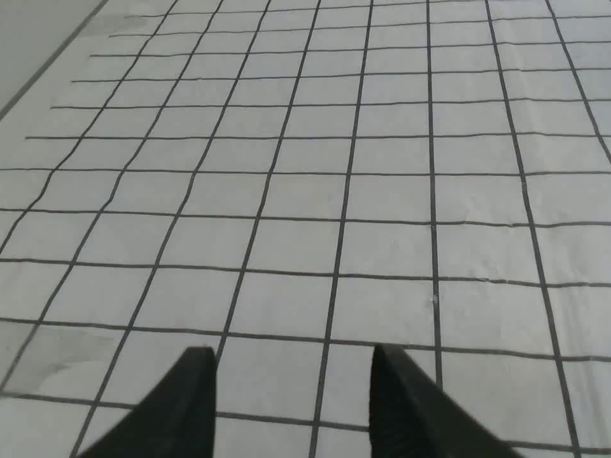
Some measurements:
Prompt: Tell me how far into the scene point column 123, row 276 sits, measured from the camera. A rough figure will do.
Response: 282 millimetres

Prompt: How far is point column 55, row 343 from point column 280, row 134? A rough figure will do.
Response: 185 millimetres

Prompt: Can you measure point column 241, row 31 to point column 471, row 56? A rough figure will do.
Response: 189 millimetres

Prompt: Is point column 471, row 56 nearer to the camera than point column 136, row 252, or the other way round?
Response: point column 136, row 252

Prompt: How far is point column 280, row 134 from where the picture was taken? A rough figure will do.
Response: 365 millimetres

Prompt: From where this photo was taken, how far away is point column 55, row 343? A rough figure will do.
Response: 254 millimetres

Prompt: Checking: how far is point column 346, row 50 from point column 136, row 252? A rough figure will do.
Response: 241 millimetres

